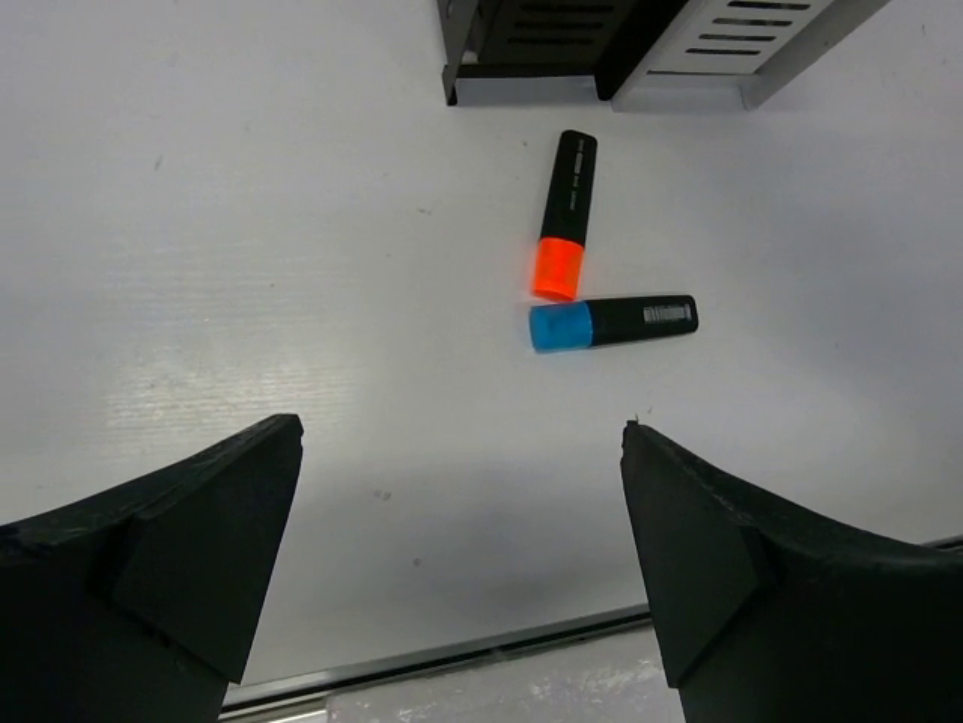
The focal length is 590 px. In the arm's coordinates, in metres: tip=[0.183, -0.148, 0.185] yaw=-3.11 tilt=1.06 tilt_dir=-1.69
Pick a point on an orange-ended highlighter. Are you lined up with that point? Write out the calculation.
Orange-ended highlighter: at (565, 213)
Spot straight below the gripper: (388, 448)
Gap right in the image ≈ 0.095 m
Gap up in the image ≈ 0.134 m
Image right, in the arm's axes = (cos(yaw), sin(yaw)) = (cos(-3.11), sin(-3.11)) = (-1.000, -0.032)
Image up, in the arm's axes = (-sin(yaw), cos(yaw)) = (0.032, -1.000)
Move = gap right · image right + gap up · image up = 0.095 · (-1.000, -0.032) + 0.134 · (0.032, -1.000) = (-0.091, -0.137) m
Goal = tip + move = (0.183, -0.148) + (-0.091, -0.137) = (0.092, -0.285) m
Length of the move = √((-0.091)² + (-0.137)²) = 0.164 m
Lined up (within 0.02 m)? 0.164 ≥ 0.02, so no
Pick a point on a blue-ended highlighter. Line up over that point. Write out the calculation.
Blue-ended highlighter: at (613, 321)
Spot straight below the gripper: (388, 448)
Gap right in the image ≈ 0.123 m
Gap up in the image ≈ 0.072 m
Image right, in the arm's axes = (cos(yaw), sin(yaw)) = (cos(-3.11), sin(-3.11)) = (-1.000, -0.032)
Image up, in the arm's axes = (-sin(yaw), cos(yaw)) = (0.032, -1.000)
Move = gap right · image right + gap up · image up = 0.123 · (-1.000, -0.032) + 0.072 · (0.032, -1.000) = (-0.121, -0.076) m
Goal = tip + move = (0.183, -0.148) + (-0.121, -0.076) = (0.062, -0.224) m
Length of the move = √((-0.121)² + (-0.076)²) = 0.143 m
Lined up before the move (within 0.02 m)? 0.143 ≥ 0.02, so no
